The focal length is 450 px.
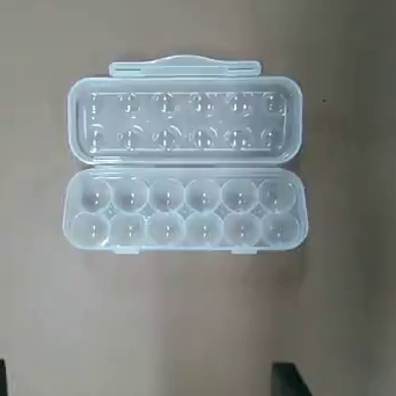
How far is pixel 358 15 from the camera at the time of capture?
0.605 m

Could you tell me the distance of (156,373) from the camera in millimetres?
626

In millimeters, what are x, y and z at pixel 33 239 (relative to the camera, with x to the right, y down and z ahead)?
(-229, 57, 607)

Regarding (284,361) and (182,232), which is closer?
(182,232)

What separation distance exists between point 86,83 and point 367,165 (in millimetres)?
388

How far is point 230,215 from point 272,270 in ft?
0.344

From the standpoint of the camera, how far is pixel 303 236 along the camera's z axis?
1.906 feet

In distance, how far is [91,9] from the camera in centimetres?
58.7

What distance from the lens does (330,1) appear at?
60.2cm

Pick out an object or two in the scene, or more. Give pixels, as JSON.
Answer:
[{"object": "clear egg carton", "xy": [183, 174]}]

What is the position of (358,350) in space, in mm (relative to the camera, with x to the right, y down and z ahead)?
(225, 215, 636)

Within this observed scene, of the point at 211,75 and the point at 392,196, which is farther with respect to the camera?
the point at 392,196

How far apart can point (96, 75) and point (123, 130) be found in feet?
0.260

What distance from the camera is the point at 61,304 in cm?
61.5

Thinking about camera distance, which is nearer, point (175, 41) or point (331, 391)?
point (175, 41)

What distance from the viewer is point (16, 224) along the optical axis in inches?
23.79

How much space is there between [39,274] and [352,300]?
43.9 cm

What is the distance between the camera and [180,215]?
0.586m
